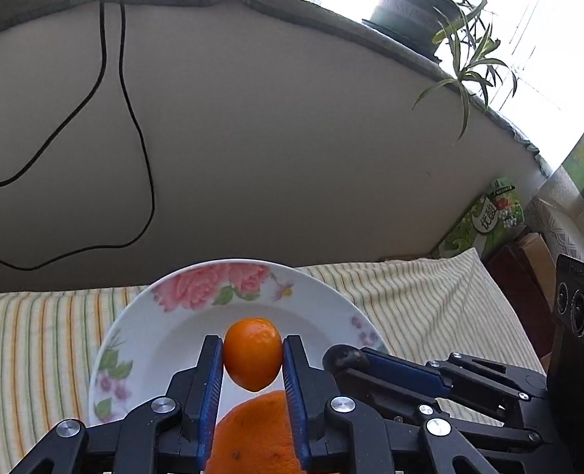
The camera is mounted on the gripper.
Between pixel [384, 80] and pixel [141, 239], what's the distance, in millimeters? 388
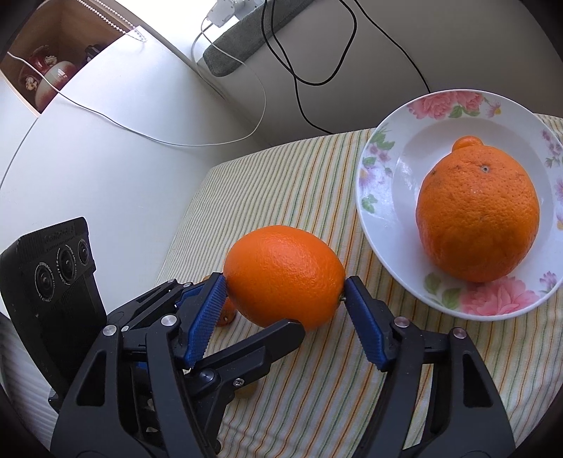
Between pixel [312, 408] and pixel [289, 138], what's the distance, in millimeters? 535
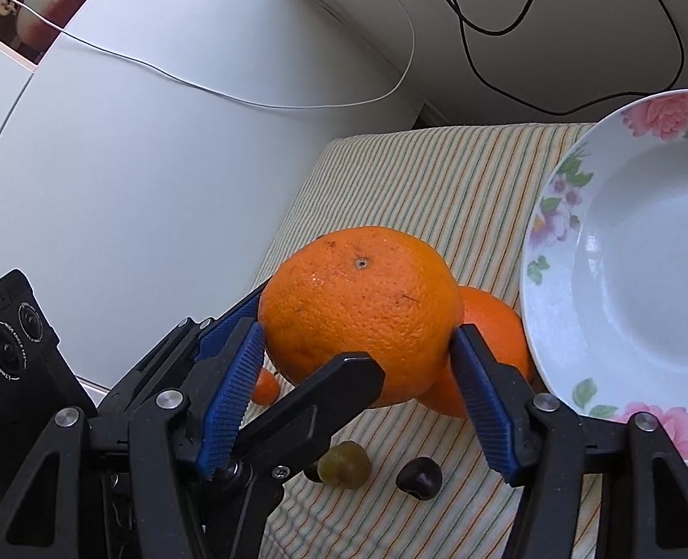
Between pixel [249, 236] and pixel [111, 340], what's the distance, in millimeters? 231
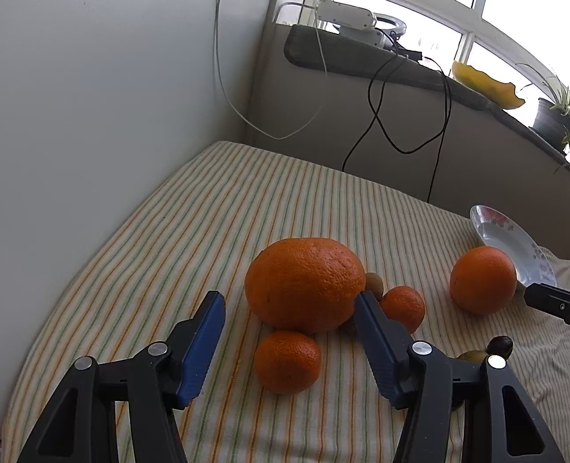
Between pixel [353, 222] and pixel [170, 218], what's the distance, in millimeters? 185
